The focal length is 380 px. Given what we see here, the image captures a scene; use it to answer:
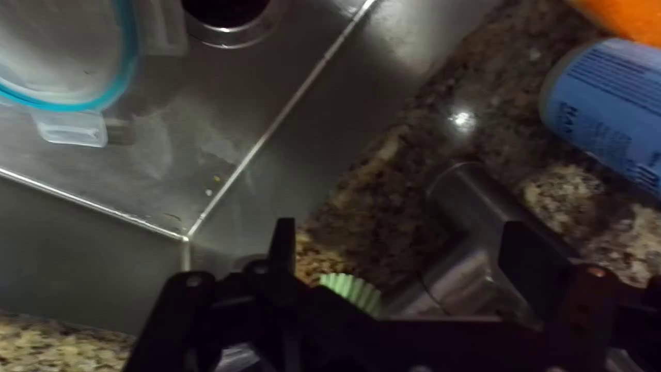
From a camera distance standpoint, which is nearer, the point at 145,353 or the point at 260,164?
the point at 145,353

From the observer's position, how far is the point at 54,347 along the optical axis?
27.1 cm

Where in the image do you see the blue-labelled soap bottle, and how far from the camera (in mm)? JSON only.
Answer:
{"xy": [609, 113], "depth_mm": 209}

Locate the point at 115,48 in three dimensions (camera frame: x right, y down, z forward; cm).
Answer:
(-14.9, -9.7, 26.4)

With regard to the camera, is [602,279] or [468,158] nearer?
[602,279]

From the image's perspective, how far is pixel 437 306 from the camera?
240mm

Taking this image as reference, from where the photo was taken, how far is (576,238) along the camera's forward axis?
265mm

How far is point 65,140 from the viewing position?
1.029 feet

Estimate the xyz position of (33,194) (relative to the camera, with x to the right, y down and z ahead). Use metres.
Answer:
(-0.272, 0.006, 0.349)

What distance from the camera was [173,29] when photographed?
10.06 inches

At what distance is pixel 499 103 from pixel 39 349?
36.4cm

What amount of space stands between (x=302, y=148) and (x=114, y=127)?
0.575 ft

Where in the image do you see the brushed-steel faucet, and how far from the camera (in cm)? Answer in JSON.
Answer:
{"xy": [465, 266], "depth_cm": 23.4}

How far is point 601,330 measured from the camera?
0.276 ft

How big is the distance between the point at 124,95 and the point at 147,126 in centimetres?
3.3

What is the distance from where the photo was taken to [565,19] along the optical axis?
0.236 m

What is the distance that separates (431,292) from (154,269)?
0.910ft

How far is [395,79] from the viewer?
0.378 meters

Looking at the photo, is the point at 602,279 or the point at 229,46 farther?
the point at 229,46
